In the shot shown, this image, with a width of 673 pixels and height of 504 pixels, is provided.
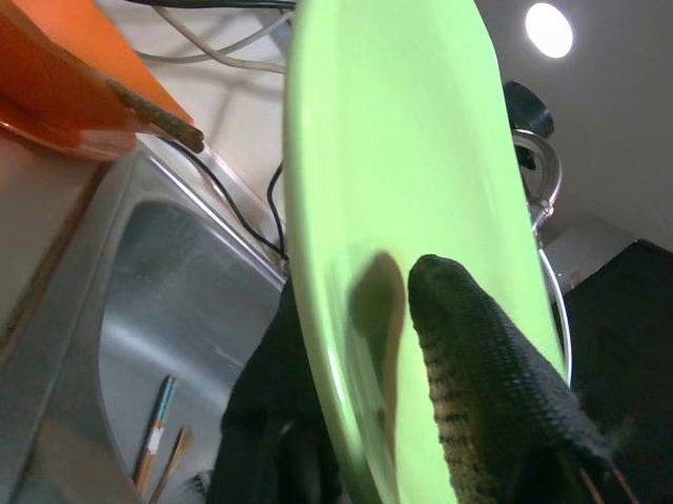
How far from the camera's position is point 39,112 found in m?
0.25

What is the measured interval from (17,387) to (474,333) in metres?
0.16

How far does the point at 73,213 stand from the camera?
24.7 centimetres

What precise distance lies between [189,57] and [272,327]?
47.7 cm

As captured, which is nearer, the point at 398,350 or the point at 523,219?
the point at 398,350

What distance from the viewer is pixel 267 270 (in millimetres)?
514

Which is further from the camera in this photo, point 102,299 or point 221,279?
point 221,279

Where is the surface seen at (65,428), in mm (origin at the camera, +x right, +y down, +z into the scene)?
(-99, 61, 153)

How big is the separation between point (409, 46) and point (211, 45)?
15.97 inches

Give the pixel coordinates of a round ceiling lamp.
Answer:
[550,29]

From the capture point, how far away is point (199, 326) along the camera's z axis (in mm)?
501

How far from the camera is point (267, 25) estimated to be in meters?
0.45

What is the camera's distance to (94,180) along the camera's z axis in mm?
292

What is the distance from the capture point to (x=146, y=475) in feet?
1.31

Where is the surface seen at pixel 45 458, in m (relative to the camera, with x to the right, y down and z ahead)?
(-0.097, 0.065, 0.140)

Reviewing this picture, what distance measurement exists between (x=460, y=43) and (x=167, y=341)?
444 mm

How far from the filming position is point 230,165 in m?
0.54

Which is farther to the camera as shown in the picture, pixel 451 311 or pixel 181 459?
pixel 181 459
